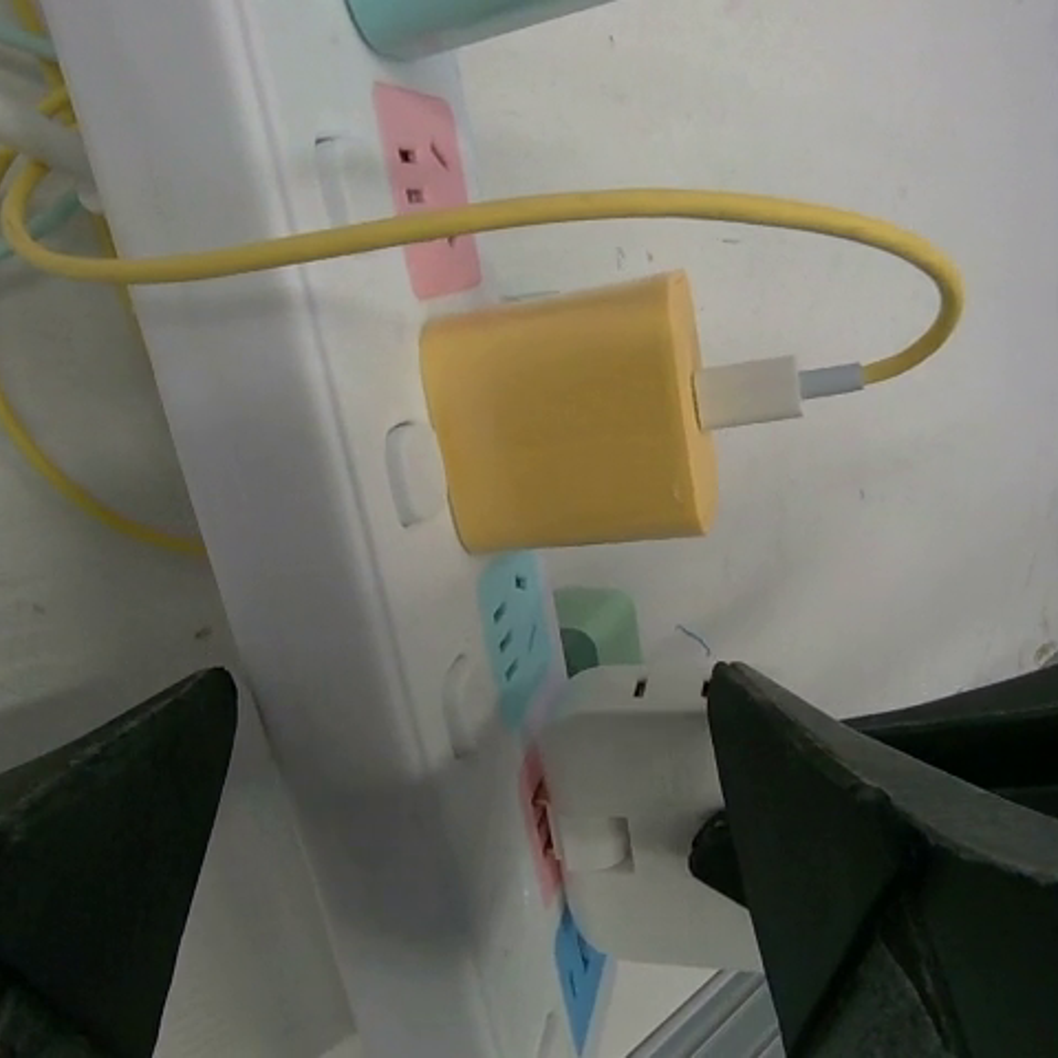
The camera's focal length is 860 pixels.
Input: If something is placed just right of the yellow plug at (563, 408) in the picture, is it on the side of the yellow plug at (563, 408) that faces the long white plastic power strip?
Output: no
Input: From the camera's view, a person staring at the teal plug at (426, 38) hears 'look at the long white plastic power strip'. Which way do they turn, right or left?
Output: left
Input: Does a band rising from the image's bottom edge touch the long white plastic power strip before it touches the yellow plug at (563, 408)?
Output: no
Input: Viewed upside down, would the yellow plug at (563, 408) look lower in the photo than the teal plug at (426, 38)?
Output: no
